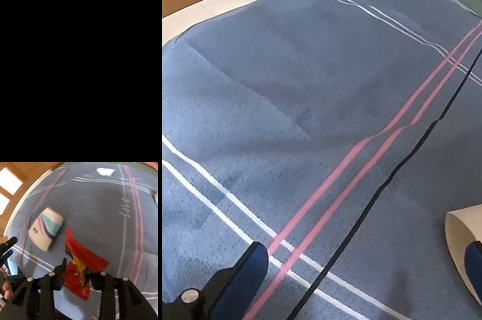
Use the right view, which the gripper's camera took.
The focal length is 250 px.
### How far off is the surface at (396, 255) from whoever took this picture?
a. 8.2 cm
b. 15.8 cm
b. 15.8 cm

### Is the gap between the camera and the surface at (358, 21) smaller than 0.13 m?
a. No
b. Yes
a. No

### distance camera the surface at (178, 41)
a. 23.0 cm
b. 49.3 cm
a. 23.0 cm

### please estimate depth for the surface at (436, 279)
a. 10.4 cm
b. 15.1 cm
b. 15.1 cm

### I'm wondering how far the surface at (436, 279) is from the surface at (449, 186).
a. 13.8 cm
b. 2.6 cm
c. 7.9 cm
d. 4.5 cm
c. 7.9 cm

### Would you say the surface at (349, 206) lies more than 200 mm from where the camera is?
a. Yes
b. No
b. No

